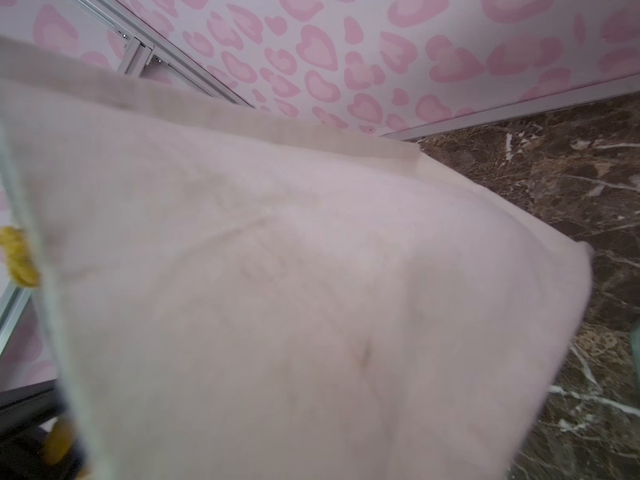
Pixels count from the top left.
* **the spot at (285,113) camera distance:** 627 millimetres
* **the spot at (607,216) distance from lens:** 245 millimetres
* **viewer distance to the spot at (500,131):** 353 millimetres
